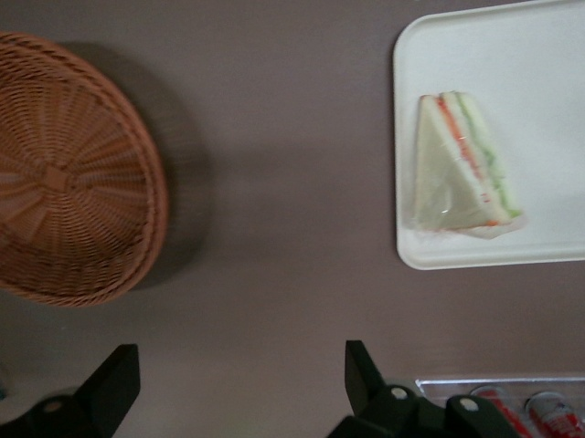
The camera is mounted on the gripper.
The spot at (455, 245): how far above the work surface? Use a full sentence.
The spot at (455, 245) is 0.0 centimeters above the work surface.

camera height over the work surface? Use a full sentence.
The camera is 39.7 centimeters above the work surface.

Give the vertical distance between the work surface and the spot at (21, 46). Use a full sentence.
Measured up from the work surface, the spot at (21, 46) is at 5.7 centimeters.

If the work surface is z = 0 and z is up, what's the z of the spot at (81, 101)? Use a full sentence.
Relative to the work surface, the height of the spot at (81, 101) is 1.5 centimeters.

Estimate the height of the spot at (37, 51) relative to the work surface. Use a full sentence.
Relative to the work surface, the height of the spot at (37, 51) is 5.6 centimeters.

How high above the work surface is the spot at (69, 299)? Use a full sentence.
Measured up from the work surface, the spot at (69, 299) is at 5.3 centimeters.

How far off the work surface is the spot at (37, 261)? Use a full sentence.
Relative to the work surface, the height of the spot at (37, 261) is 2.1 centimeters.

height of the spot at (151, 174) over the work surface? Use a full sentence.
The spot at (151, 174) is 5.2 centimeters above the work surface.

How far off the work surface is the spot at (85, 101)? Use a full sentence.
The spot at (85, 101) is 1.6 centimeters above the work surface.

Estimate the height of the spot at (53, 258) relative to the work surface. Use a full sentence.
Measured up from the work surface, the spot at (53, 258) is at 1.7 centimeters.

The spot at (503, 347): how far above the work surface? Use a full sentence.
Relative to the work surface, the height of the spot at (503, 347) is 0.0 centimeters.

